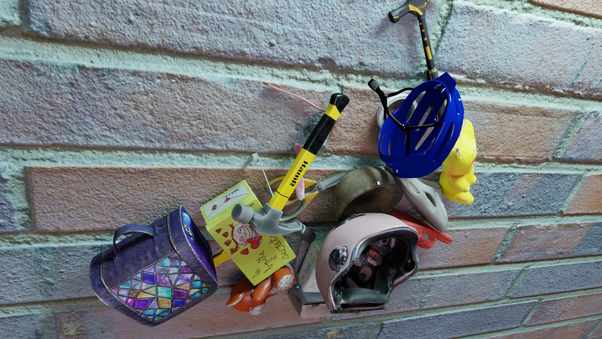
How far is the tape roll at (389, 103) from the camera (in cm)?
93.5
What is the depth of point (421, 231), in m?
1.083
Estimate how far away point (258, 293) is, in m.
0.994
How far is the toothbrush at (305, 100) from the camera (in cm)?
84.9
